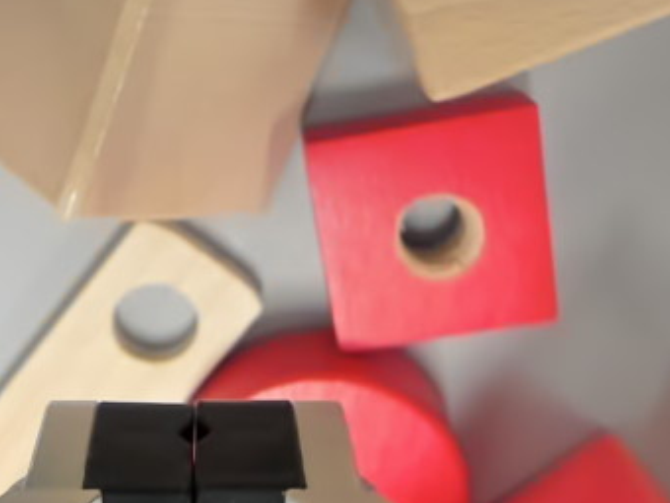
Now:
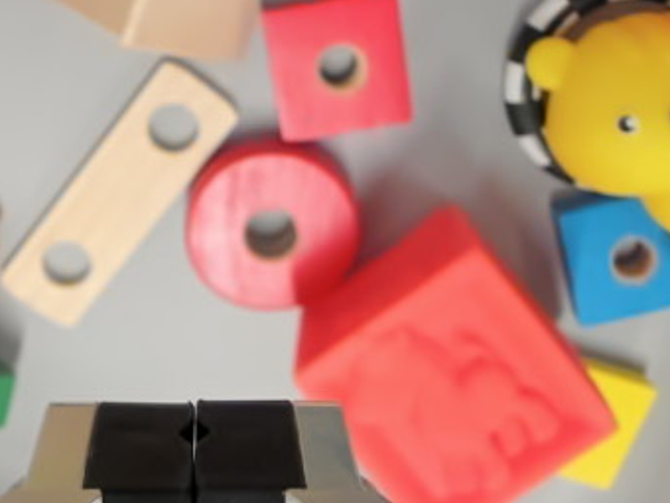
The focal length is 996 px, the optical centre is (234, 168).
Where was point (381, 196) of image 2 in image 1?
[497, 424]
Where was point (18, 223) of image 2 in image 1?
out of view
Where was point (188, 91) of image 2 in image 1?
[179, 263]
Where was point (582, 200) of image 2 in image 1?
out of view
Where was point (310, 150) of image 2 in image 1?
[382, 362]
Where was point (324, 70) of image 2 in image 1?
[409, 235]
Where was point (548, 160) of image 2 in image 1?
out of view
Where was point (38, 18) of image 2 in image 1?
out of view
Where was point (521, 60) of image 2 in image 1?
out of view
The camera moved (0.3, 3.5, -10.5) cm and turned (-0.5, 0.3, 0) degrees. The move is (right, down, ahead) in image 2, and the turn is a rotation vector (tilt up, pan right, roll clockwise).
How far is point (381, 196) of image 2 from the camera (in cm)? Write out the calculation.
Same point in image 1: (497, 424)
Lens distortion: small
Without the rotation = (497, 424) rotated by (0.5, -0.3, 0) degrees = (491, 414)
Disparity in y = 414 − 196 = 218 px
Pixels from centre = 414 − 168 = 246 px
Depth = (focal length × move down − pixels from centre × move ahead) / disparity = (996 × 3.5 − 246 × (-10.5)) / 218 = (3486 − (-2583)) / 218 = 6069 / 218 = 27.8 cm
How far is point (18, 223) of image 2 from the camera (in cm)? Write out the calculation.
Same point in image 1: out of view, so can't triangulate
Estimated depth ≈ 28.0 cm
